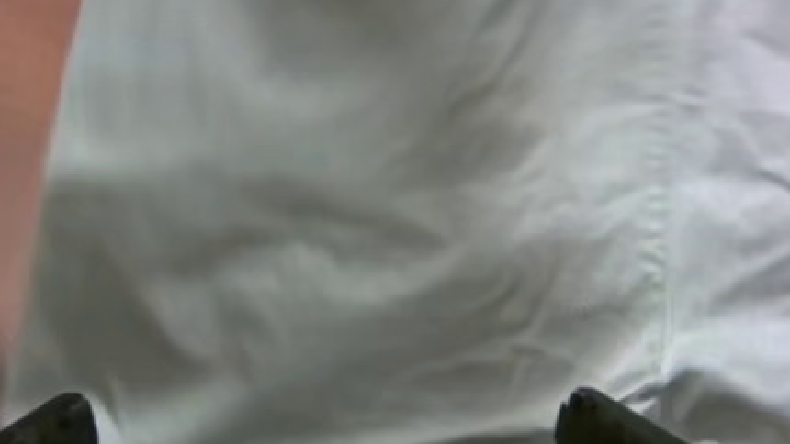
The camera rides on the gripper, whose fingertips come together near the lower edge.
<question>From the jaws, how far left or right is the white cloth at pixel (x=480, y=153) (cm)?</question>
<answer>Right by 7cm</answer>
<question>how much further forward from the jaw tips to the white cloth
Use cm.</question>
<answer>19cm</answer>
